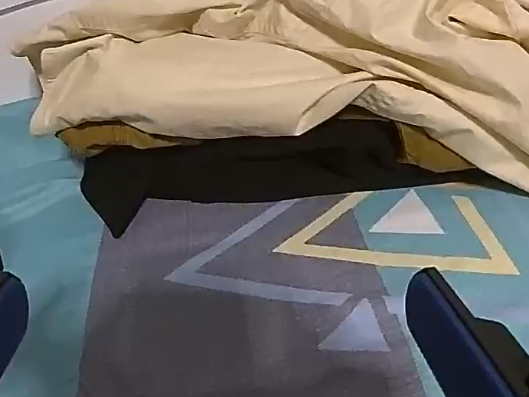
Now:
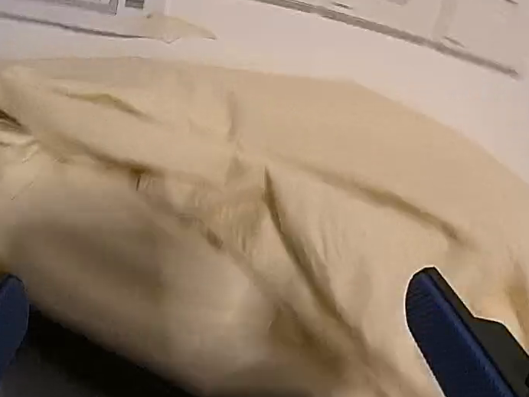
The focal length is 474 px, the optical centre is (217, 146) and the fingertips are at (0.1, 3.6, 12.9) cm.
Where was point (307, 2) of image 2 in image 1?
out of view
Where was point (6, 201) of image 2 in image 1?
[108, 76]
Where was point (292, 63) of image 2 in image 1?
out of view
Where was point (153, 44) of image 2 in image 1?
out of view
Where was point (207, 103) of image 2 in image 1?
out of view
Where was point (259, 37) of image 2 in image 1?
out of view
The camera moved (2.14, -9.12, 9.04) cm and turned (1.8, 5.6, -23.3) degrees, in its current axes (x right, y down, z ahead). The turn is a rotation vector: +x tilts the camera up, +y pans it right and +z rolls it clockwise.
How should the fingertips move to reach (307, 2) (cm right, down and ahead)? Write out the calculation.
Match in image 1: out of view, so can't triangulate
Estimated depth ≈ 29.5 cm
Right of the camera ≈ 5.9 cm
Down from the camera ≈ -9.3 cm
From the fingertips = (right, down, depth) − fingertips = (5.9, -9.3, 29.5) − (0.1, 3.6, 12.9) = (5.8, -12.9, 16.6) cm
Would the fingertips close on that exact spot? no
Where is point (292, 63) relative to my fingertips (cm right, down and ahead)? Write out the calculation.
Match in image 1: out of view, so can't triangulate
Estimated depth ≈ 31.9 cm
Right of the camera = (x − centre x) × depth ÷ focal length = (292 − 217) × 31.9 ÷ 474 = 5.0 cm
Down from the camera = (y − centre y) × depth ÷ focal length = (63 − 146) × 31.9 ÷ 474 = -5.6 cm
From the fingertips = (right, down, depth) − fingertips = (5.0, -5.6, 31.9) − (0.1, 3.6, 12.9) = (4.9, -9.2, 19.0) cm
Would the fingertips close on that exact spot? no
